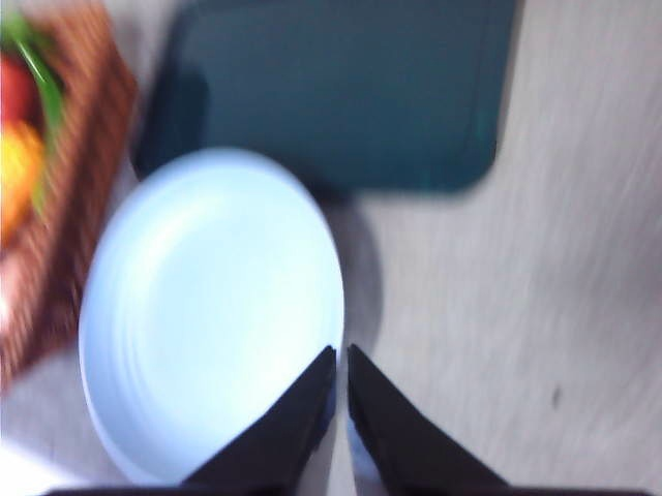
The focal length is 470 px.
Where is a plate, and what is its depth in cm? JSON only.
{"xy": [212, 302], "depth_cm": 28.2}
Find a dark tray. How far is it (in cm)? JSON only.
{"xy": [364, 93], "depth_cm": 27.6}
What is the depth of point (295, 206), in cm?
25.3
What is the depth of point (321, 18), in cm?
30.6
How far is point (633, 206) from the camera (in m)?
0.205
